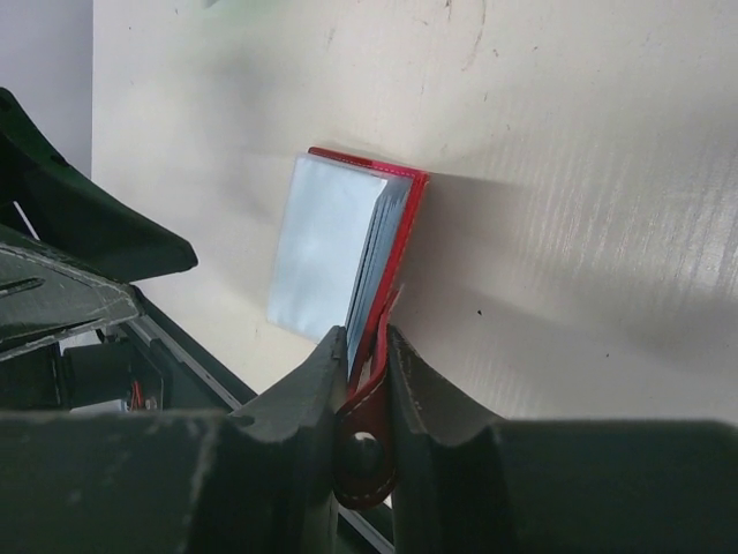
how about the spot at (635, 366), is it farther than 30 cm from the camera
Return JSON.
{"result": false}
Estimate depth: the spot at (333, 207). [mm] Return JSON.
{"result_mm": 229}
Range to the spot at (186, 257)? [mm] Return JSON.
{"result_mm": 213}
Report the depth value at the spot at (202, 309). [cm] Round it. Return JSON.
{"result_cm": 37}
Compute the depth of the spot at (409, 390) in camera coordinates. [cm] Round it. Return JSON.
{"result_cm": 9}
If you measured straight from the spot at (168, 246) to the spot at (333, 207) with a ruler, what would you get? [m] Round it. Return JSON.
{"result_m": 0.08}
